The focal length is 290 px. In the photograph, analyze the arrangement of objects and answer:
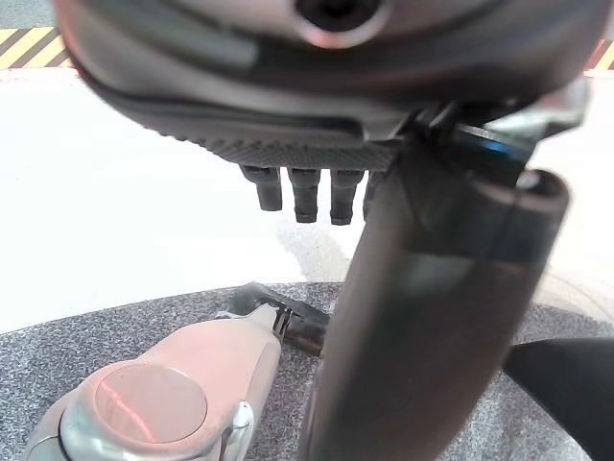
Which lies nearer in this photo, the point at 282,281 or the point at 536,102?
the point at 536,102

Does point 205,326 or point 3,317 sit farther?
point 3,317

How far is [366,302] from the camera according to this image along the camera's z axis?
0.08 meters

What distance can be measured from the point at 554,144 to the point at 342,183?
63.7cm

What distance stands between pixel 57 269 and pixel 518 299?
624 mm

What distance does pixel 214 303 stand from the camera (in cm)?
49.3

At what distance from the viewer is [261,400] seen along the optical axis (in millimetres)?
217

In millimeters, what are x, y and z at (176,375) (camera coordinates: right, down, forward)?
(-87, 80, 175)

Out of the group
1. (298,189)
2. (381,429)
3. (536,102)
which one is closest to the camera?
(536,102)

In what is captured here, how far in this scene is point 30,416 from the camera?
44.1 cm

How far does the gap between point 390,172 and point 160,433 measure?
0.16 meters

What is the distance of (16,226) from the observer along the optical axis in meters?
0.47

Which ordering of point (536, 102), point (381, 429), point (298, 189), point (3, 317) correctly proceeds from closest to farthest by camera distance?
1. point (536, 102)
2. point (381, 429)
3. point (298, 189)
4. point (3, 317)

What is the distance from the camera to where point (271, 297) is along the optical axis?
47.4cm

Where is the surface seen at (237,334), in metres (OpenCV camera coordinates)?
(-0.078, 0.085, 0.270)

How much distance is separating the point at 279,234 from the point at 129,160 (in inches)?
11.32

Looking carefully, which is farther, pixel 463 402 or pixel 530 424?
pixel 530 424

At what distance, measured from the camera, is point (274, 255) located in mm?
510

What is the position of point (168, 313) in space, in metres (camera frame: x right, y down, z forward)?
(-0.252, 0.117, 0.480)

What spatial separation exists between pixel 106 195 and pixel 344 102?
22.79 inches

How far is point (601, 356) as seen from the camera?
1.250 ft

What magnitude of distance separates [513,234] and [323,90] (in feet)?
0.17

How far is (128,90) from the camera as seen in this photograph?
6.4 centimetres
